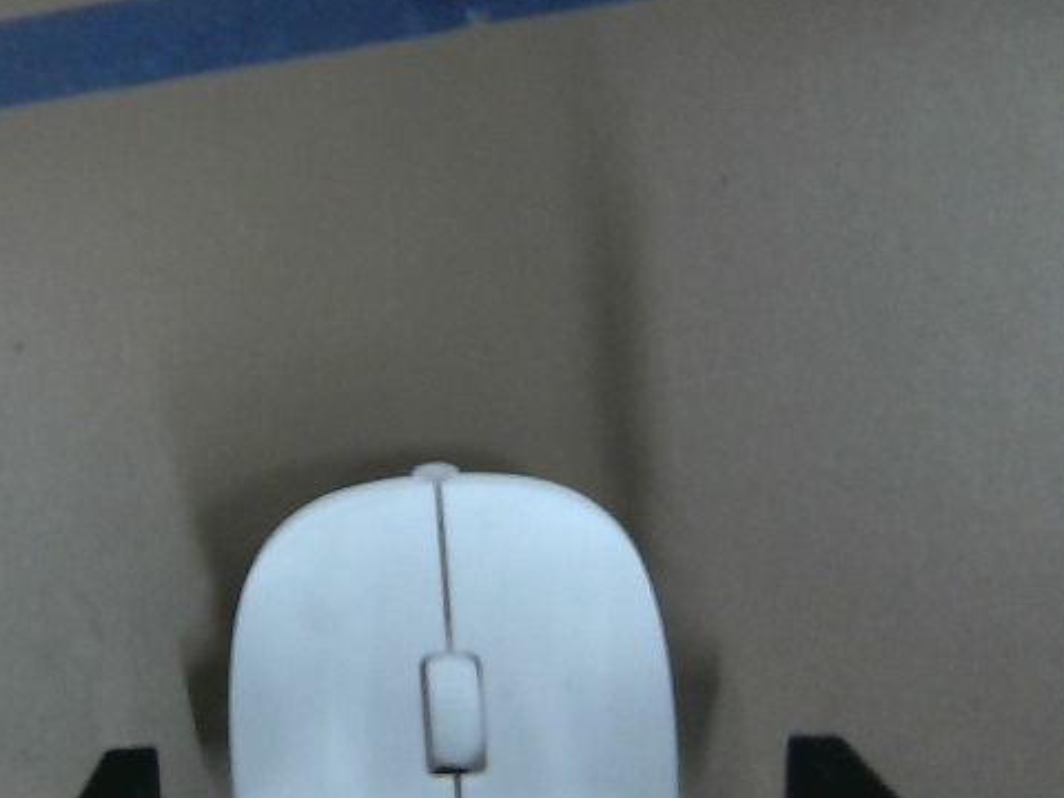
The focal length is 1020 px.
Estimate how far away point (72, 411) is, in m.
0.138
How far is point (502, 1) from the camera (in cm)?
12.5
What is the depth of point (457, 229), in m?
0.132
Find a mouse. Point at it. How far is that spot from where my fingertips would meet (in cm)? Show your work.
Where the fingertips would meet: pixel (468, 770), depth ~ 16.0 cm
Mouse: pixel (453, 712), depth ~ 12.8 cm
Forward = object depth - fingertip depth = 12.8 - 16.0 = -3.2 cm
Right of the fingertips ~ -0.4 cm
Down from the fingertips ~ -1.9 cm
Total distance = sqrt(forward**2 + right**2 + down**2) = sqrt((-3.2)**2 + (-0.4)**2 + (-1.9)**2) = 3.7 cm
